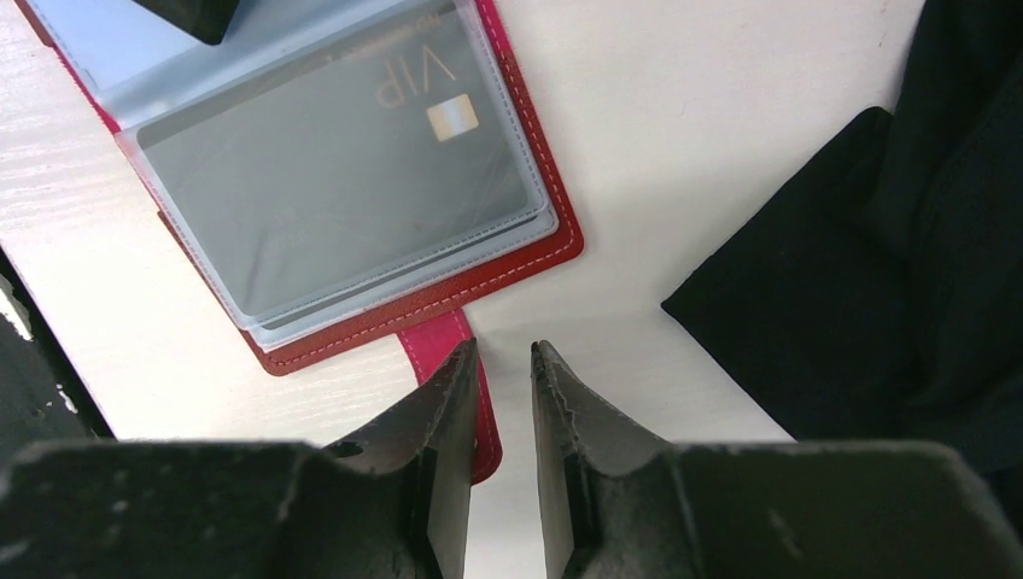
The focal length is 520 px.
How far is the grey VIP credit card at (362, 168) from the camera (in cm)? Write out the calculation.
Physical span ≈ 9.0 cm
Edge pixels: (197, 246), (503, 103)
Apparent span = √((503 - 197)² + (246 - 103)²) = 338 px
Depth = focal length · physical span / apparent span = 520 · 9.0 / 338 = 13.8 cm
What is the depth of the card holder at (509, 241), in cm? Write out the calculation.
Physical span ≈ 10.0 cm
Edge pixels: (156, 199), (515, 62)
Apparent span = √((515 - 156)² + (199 - 62)²) = 384 px
Depth = focal length · physical span / apparent span = 520 · 10.0 / 384 = 13.5 cm
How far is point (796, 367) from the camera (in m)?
0.158
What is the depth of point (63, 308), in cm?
15.4
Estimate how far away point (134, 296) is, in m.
0.153
